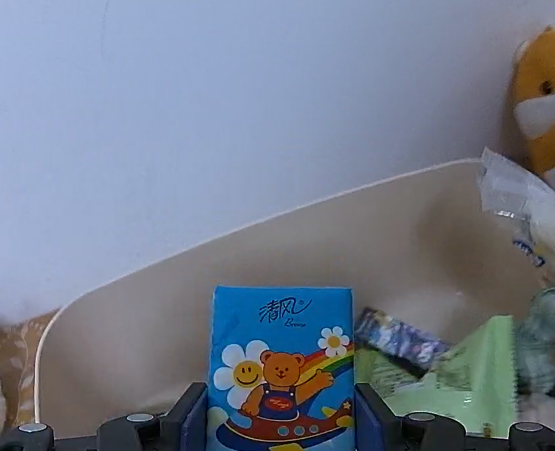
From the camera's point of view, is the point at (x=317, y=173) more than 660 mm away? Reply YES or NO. NO
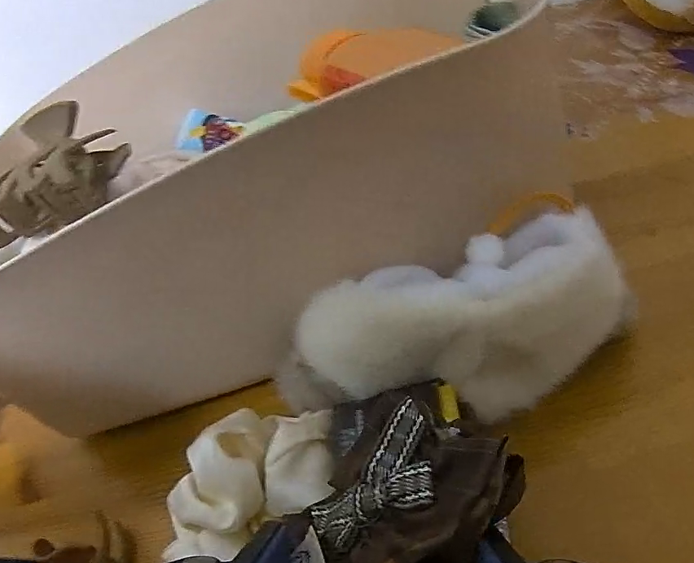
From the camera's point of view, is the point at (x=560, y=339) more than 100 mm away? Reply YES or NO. YES
